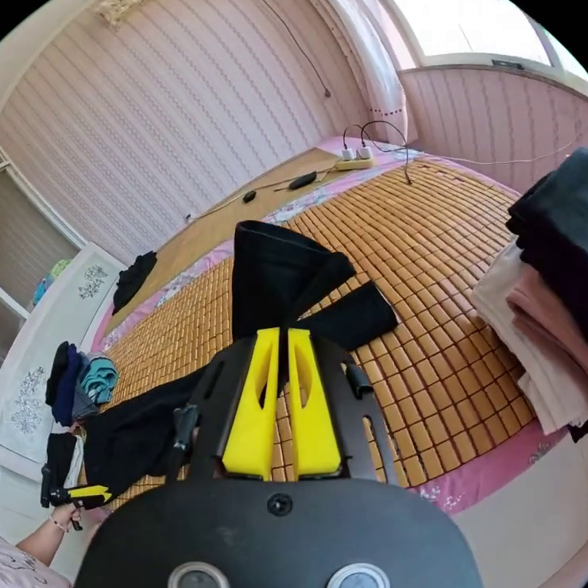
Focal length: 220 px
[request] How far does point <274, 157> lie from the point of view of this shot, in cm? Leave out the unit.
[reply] 166
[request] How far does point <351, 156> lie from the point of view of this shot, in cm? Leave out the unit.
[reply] 92
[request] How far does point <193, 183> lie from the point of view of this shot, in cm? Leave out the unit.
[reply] 164
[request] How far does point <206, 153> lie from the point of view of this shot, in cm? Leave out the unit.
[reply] 153
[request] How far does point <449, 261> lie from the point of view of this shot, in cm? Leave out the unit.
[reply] 40
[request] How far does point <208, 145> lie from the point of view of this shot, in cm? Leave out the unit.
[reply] 149
